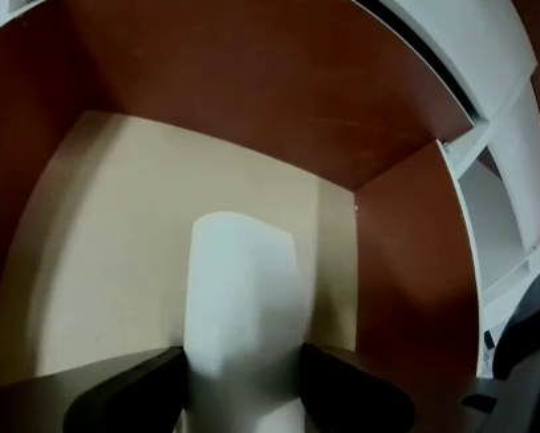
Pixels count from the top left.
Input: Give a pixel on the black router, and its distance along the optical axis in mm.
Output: I can't answer that: there isn't a black router in the photo.
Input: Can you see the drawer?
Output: yes
